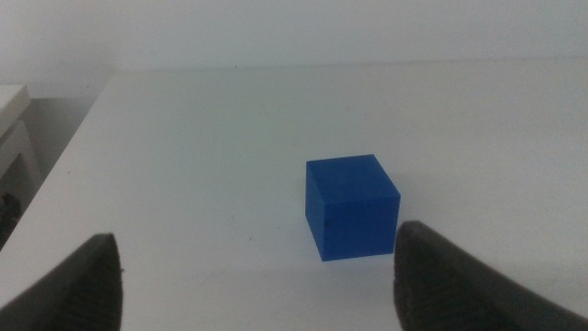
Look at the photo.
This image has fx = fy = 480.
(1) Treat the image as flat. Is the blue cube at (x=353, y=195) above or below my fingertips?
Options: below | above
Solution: above
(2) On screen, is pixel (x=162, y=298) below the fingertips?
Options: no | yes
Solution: yes
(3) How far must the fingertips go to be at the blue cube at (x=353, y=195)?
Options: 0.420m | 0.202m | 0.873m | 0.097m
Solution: 0.202m
